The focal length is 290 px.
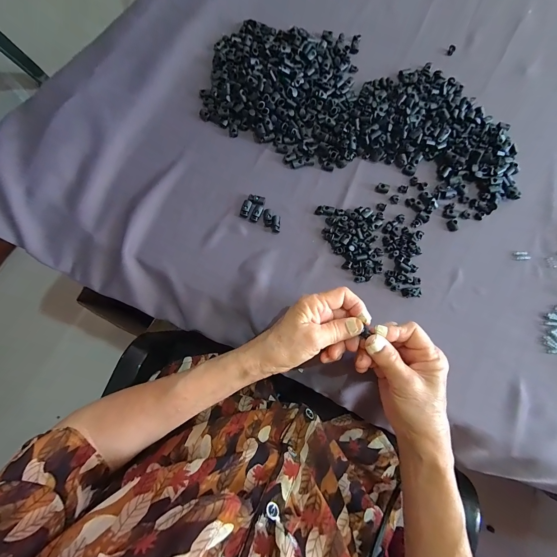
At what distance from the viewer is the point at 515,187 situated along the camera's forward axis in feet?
1.182

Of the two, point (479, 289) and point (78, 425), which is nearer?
point (78, 425)

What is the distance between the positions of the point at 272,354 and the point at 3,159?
395 mm

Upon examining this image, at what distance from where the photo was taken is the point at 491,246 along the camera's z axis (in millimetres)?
355

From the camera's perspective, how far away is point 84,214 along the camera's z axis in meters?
0.345

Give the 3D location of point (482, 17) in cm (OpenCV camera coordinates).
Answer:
(30.7, -39.3, 43.0)

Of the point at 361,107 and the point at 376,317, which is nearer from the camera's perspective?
the point at 376,317

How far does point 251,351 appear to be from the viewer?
27.0cm

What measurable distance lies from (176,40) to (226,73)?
0.299 ft

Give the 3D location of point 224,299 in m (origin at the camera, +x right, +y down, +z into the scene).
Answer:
(-0.063, 0.025, 0.331)

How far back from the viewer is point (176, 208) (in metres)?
0.356

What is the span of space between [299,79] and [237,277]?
0.277m

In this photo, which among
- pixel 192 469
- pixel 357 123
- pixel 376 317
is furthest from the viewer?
pixel 357 123

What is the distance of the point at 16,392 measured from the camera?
0.930 metres

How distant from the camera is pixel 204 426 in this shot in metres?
0.304

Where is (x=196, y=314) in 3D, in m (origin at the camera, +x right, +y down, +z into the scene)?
(-0.098, 0.043, 0.338)

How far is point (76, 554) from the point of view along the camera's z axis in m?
0.183

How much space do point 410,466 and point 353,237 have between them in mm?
241

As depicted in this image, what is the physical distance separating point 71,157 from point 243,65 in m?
0.251

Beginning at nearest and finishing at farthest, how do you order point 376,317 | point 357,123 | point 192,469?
point 192,469, point 376,317, point 357,123

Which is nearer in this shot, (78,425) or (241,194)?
(78,425)

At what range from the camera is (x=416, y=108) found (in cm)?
37.8

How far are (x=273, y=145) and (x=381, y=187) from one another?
0.151 metres
